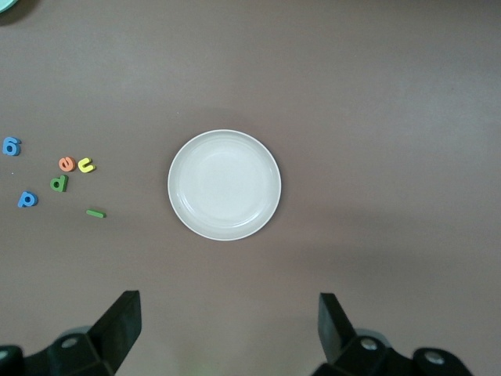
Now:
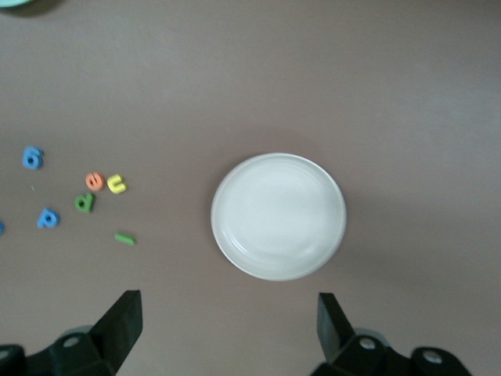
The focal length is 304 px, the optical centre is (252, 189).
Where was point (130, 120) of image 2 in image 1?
[94, 109]
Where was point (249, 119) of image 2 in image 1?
[195, 103]
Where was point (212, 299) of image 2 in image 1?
[175, 263]
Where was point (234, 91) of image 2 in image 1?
[181, 80]
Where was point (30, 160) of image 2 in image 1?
[10, 149]
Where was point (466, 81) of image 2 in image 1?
[372, 63]
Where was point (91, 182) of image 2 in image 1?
[63, 165]
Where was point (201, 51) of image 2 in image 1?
[151, 48]
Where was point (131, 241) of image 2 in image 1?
[101, 215]
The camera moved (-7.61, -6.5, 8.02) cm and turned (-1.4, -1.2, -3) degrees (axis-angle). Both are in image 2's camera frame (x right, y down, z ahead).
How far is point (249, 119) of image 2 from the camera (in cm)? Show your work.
Match in image 1: (195, 103)
Lens distortion: small
Corrected for the turn = (195, 103) rotated by (1.4, 1.2, 3) degrees = (206, 93)
Parallax in x = 206 − 249 = -43 px
Pixels from centre = 206 − 252 = -46 px
Depth = (focal length × move right − pixels from centre × move ahead) ÷ parallax = (304 × (-7.61) − (-46) × 8.02) ÷ (-43) = (-2313.44 − (-368.92)) ÷ (-43) = -1944.52 ÷ (-43) = 45.2 cm
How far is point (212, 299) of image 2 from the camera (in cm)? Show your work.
Match in image 1: (175, 263)
Lens distortion: small
Corrected for the turn = (175, 263) rotated by (1.4, 1.2, 3) degrees = (179, 251)
Parallax in y = 251 − 299 = -48 px
Pixels from centre = 251 − 189 = 62 px
Depth = (focal length × move down − pixels from centre × move ahead) ÷ parallax = (304 × (-6.5) − 62 × 8.02) ÷ (-48) = (-1976 − 497.24) ÷ (-48) = -2473.24 ÷ (-48) = 51.5 cm
